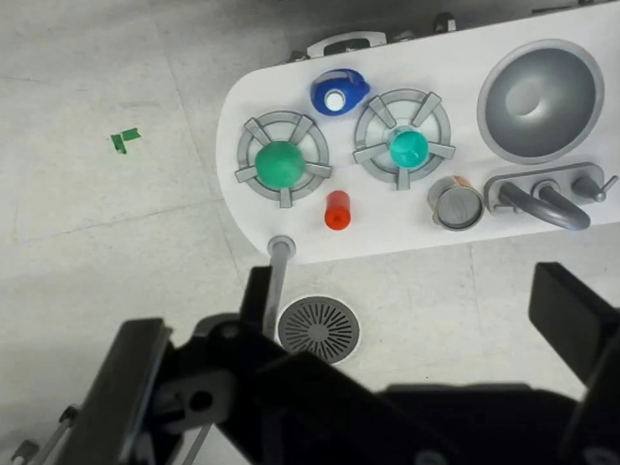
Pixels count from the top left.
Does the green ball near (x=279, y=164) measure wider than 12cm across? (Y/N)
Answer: N
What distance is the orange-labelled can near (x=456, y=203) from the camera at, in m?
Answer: approx. 0.640m
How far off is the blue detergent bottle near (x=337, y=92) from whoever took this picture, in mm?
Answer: approx. 550mm
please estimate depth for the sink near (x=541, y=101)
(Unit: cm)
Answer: approx. 67.2cm
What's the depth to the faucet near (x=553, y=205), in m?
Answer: approx. 0.587m
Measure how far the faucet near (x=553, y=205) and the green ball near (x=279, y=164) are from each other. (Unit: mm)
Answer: approx. 347mm
